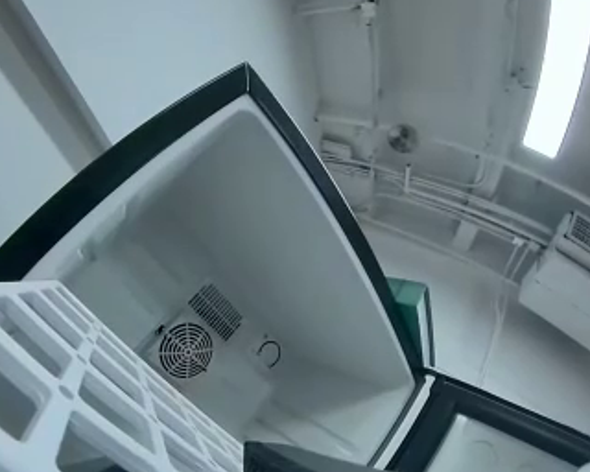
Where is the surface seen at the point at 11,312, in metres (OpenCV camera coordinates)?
(-0.090, 0.019, 0.057)

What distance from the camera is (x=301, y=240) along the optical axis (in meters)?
0.27

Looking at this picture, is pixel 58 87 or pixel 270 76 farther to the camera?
pixel 270 76

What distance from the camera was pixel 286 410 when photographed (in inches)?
14.60

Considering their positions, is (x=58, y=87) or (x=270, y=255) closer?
(x=270, y=255)

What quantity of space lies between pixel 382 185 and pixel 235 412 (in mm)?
2092

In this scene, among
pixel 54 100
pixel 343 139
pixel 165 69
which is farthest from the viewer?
pixel 343 139

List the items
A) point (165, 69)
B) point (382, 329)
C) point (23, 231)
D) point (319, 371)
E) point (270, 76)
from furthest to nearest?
point (270, 76) > point (165, 69) > point (319, 371) > point (382, 329) > point (23, 231)

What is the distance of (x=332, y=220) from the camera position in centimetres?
24.6

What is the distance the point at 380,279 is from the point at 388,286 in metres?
0.02

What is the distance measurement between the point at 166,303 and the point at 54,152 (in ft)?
2.75

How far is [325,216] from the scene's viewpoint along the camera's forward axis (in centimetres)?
24.4

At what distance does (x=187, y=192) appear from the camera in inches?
11.73

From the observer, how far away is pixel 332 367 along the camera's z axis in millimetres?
400

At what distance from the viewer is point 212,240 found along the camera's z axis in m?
0.35

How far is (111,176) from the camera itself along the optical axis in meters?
0.13

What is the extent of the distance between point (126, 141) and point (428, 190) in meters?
2.18

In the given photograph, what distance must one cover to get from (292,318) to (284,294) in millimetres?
49

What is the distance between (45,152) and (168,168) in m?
0.93

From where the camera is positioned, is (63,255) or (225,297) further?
(225,297)

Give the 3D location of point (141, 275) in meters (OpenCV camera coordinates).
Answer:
(-0.189, 0.043, 0.309)

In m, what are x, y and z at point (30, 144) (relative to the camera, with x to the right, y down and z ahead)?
(-0.793, -0.366, 0.652)

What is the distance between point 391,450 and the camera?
0.26 m
